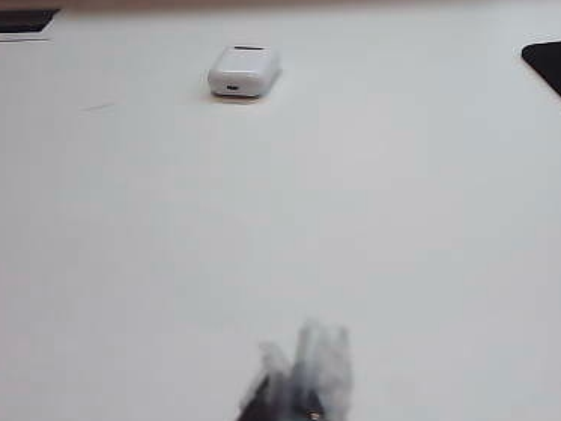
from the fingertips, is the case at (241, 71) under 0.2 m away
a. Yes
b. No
b
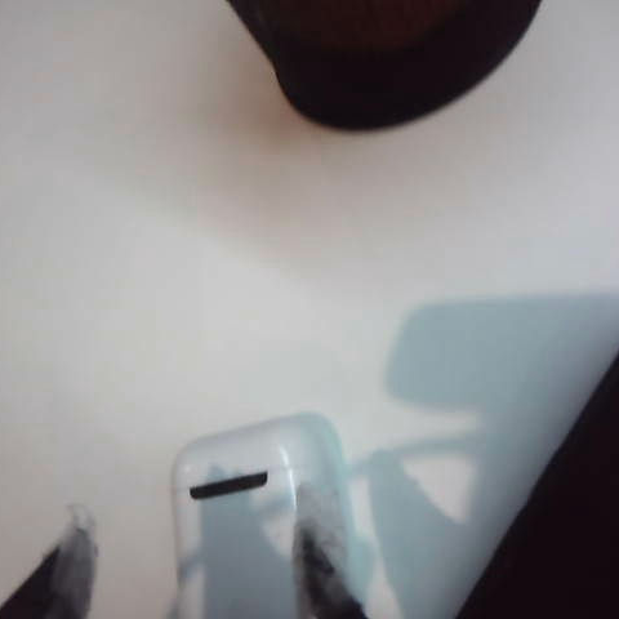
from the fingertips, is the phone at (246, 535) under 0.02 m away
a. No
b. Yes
a
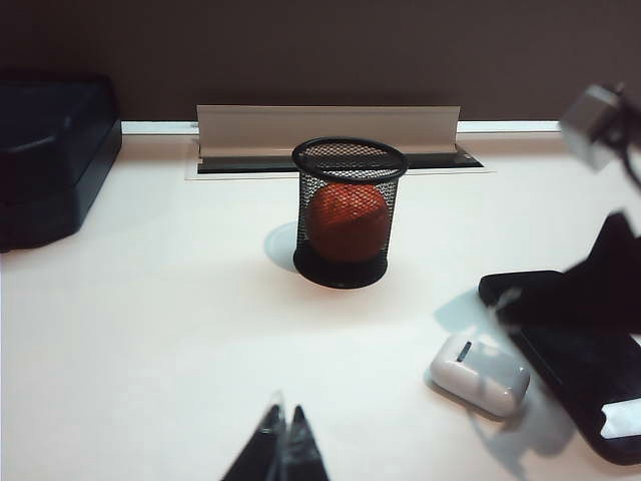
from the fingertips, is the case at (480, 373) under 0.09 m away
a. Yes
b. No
b
